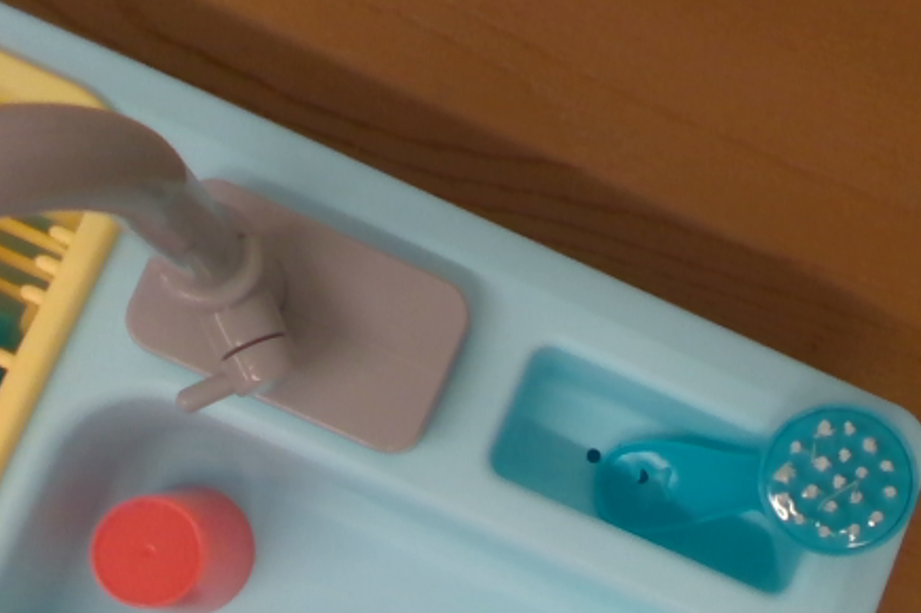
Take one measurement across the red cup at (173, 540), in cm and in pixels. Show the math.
Real size ≈ 3.2 cm
Opposite edges: (173, 491), (173, 607)
Apparent size = 607 - 491 = 116 px
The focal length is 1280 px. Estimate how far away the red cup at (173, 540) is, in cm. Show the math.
Distance = focal length × real size / apparent size = 1280 × 3.2 / 116 = 35.3 cm
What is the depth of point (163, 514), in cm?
35.8
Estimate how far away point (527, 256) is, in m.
0.364
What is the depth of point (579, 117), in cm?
46.8
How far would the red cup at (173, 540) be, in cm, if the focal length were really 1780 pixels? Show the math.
Distance = focal length × real size / apparent size = 1780 × 3.2 / 116 = 49.1 cm
